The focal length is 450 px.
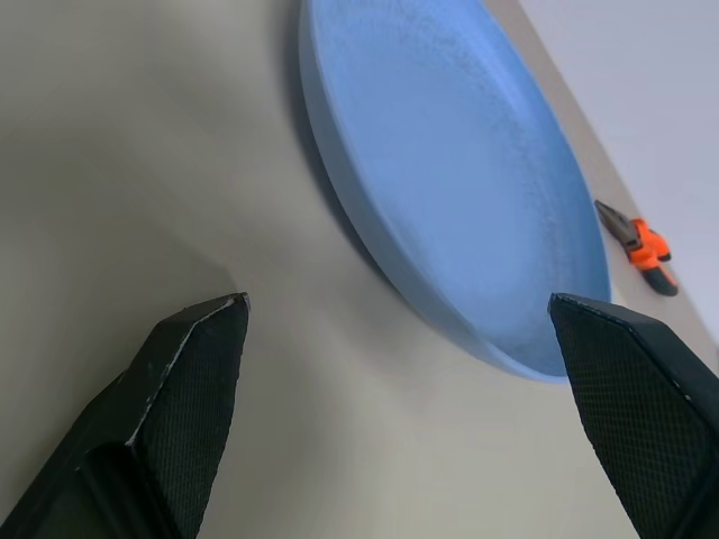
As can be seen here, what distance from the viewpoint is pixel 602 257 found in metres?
0.225

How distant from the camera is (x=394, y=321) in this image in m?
0.137

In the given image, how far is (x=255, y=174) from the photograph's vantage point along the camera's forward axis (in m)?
0.117

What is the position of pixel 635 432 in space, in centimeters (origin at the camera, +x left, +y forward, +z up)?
(-4.4, 7.1, -2.6)

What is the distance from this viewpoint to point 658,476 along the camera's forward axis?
66 millimetres

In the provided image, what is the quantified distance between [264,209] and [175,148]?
2.5 centimetres

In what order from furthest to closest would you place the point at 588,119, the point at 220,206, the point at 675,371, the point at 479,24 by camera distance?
the point at 588,119 → the point at 479,24 → the point at 220,206 → the point at 675,371

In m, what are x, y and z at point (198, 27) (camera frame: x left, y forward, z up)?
(0.044, 0.121, 0.067)

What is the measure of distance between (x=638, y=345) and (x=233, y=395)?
0.073 meters

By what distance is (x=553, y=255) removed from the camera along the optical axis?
228mm

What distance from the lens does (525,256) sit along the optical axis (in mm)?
215

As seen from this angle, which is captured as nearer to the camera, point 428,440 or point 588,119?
point 428,440

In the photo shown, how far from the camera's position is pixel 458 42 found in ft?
0.752

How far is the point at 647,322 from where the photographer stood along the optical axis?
7.4 cm

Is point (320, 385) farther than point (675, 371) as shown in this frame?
Yes

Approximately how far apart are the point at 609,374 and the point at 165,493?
2.93 inches

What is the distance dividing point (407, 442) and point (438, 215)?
0.289 ft

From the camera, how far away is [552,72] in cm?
41.1

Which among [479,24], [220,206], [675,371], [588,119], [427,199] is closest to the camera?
[675,371]

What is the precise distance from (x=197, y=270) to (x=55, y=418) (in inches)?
1.52

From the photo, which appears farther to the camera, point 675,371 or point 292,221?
point 292,221

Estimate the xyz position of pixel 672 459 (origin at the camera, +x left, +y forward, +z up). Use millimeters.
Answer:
(-44, 63, -27)

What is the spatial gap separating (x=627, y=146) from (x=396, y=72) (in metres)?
0.373
